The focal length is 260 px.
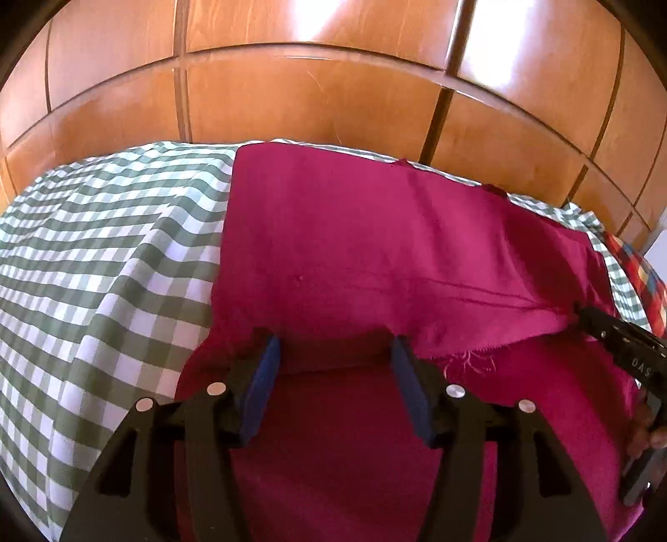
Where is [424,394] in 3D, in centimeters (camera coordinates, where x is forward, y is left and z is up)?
(7.4, -3.0, -3.8)

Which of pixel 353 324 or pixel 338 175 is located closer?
pixel 353 324

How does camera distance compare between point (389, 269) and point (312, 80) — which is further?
point (312, 80)

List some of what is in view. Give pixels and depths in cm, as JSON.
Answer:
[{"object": "magenta garment", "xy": [354, 242], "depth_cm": 14.2}]

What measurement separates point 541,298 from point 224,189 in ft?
0.899

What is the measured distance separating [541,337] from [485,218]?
0.097 metres

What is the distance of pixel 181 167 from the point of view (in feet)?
0.748

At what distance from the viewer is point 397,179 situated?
0.173 m

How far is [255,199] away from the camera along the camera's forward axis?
0.493 ft

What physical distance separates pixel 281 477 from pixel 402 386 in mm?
63

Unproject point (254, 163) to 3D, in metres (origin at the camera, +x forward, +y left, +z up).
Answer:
(0.165, 0.057, 0.083)

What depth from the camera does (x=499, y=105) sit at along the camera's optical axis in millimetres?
265

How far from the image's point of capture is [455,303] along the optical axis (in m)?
0.130

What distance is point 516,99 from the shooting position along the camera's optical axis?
0.248 metres

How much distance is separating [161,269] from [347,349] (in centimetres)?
12.6

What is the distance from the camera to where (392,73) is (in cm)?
25.7

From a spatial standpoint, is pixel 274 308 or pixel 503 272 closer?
pixel 274 308

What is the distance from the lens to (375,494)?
76mm
